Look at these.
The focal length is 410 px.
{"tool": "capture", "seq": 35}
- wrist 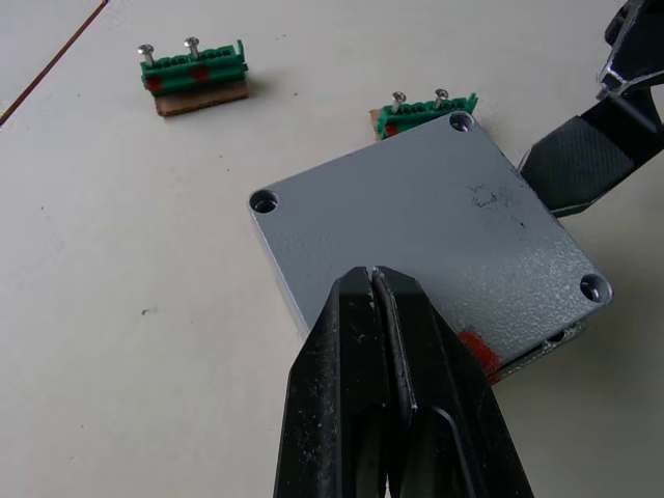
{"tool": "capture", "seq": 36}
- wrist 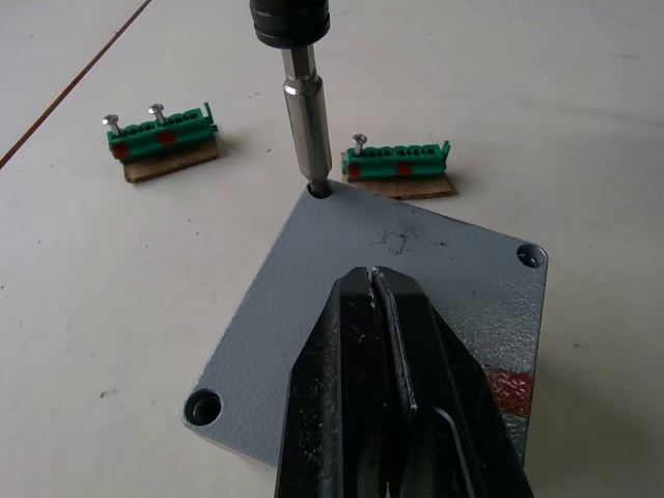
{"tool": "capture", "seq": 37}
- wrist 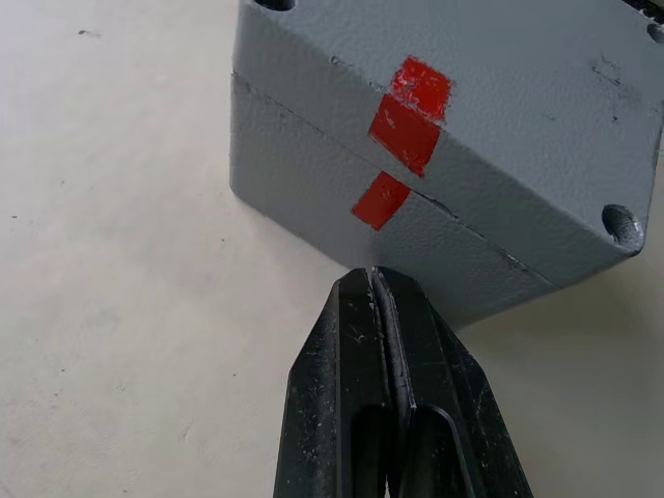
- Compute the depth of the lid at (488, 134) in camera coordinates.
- 2.4 inches.
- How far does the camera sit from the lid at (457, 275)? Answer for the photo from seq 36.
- 4.4 inches.
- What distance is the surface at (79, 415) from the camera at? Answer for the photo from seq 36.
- 5.5 inches.
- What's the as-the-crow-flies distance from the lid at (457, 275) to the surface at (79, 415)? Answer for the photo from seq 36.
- 5.3 inches.
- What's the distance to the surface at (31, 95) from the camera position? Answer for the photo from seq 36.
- 8.7 inches.
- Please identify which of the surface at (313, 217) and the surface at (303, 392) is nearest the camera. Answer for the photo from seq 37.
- The surface at (303, 392).
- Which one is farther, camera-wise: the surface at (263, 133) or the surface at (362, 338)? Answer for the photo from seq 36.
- The surface at (263, 133).
